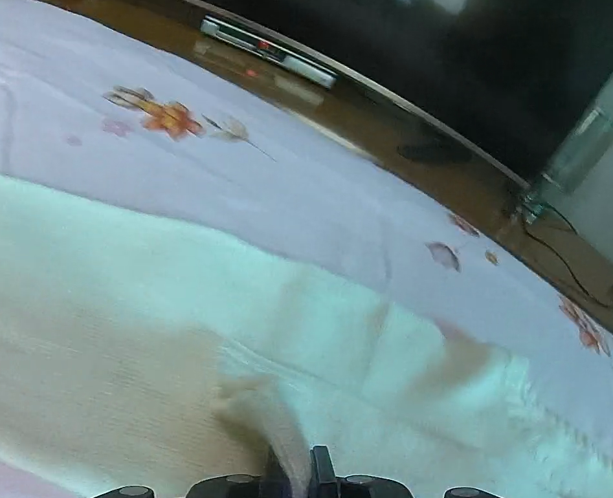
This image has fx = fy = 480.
Q1. How much further from the camera does the long wooden stand at [586, 273] appear to be than the cream garment at [9, 282]? Tell me briefly.
A1. Roughly 671 mm farther from the camera.

Q2. How far does the camera sit from the surface at [11, 276]? Tell me briefly.
A2. I'd estimate 161 mm.

Q3. How much more distant from the viewpoint is the surface at [564, 320] than the surface at [485, 394]? Tell me briefly.
A3. I'd say 148 mm.

Q4. From the viewpoint of this shot, is the surface at [436, 106] under 380 mm away? Return a boolean.
A4. False

Q5. How much distance lies between the surface at [436, 106] and the long wooden stand at [586, 273], point to point? Tell me briefly.
A5. They're about 425 mm apart.

